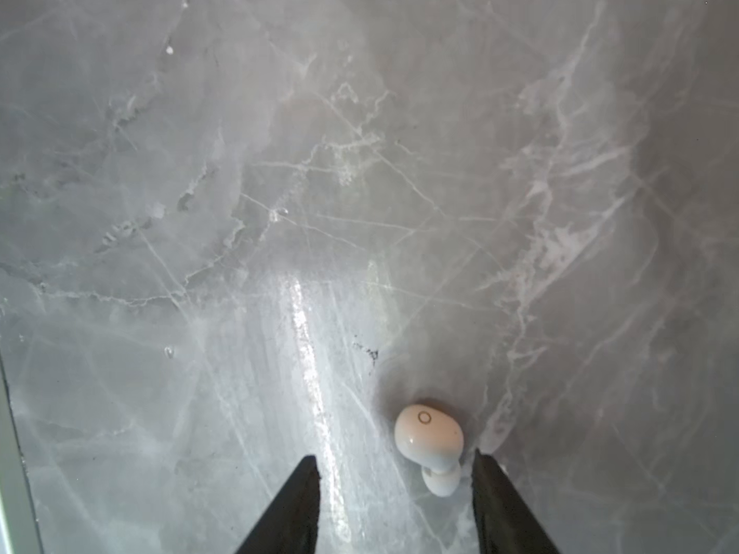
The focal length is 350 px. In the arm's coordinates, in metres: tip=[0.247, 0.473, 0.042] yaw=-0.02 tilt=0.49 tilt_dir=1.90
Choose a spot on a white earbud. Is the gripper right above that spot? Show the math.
White earbud: at (427, 431)
Going straight down, the gripper lands at: (405, 456)
Gap right in the image ≈ 0.007 m
Gap up in the image ≈ 0.007 m
Image right, in the arm's axes = (cos(yaw), sin(yaw)) = (cos(-0.02), sin(-0.02)) = (1.000, -0.020)
Image up, in the arm's axes = (-sin(yaw), cos(yaw)) = (0.020, 1.000)
Move = gap right × image right + gap up × image up = 0.007 × (1.000, -0.020) + 0.007 × (0.020, 1.000) = (0.007, 0.007) m
New position = tip + move = (0.247, 0.473) + (0.007, 0.007) = (0.254, 0.480) m
Length of the move = √(0.007² + 0.007²) = 0.010 m
Lined up (within 0.02 m)? 0.010 < 0.02, so yes
